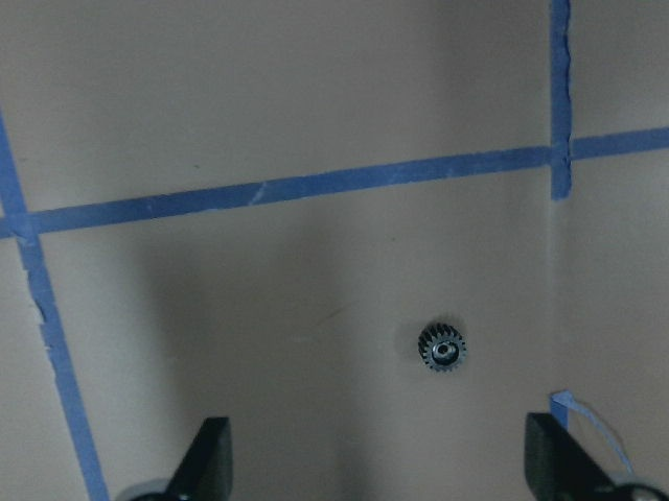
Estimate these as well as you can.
The real width of the small black toothed gear is roughly 2.3 centimetres.
